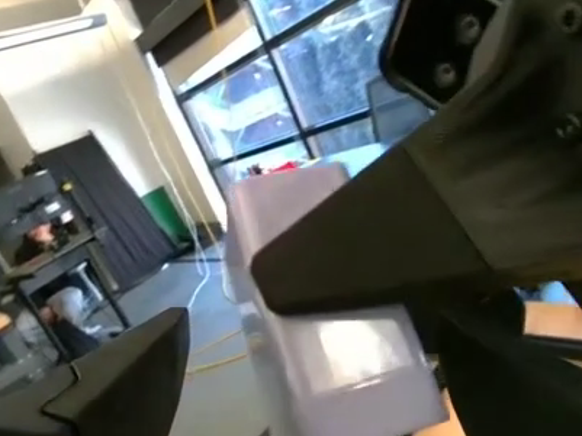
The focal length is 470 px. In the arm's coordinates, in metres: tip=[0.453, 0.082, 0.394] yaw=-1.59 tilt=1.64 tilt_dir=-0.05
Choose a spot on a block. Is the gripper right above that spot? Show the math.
Block: at (340, 351)
Spot straight below the gripper: (311, 329)
Gap right in the image: about 0.005 m
Gap up in the image: about -0.017 m
Image right, in the arm's axes = (cos(yaw), sin(yaw)) = (cos(-1.59), sin(-1.59)) = (-0.019, -1.000)
Image up, in the arm's axes = (-sin(yaw), cos(yaw)) = (1.000, -0.019)
Move = gap right * image right + gap up * image up = 0.005 * (-0.019, -1.000) + (-0.017) * (1.000, -0.019) = (-0.017, -0.005) m
New position = tip + move = (0.453, 0.082) + (-0.017, -0.005) = (0.436, 0.077) m
Distance to move = sqrt((-0.017)^2 + (-0.005)^2) = 0.018 m
Lined up (within 0.02 m)? 0.018 < 0.02, so yes
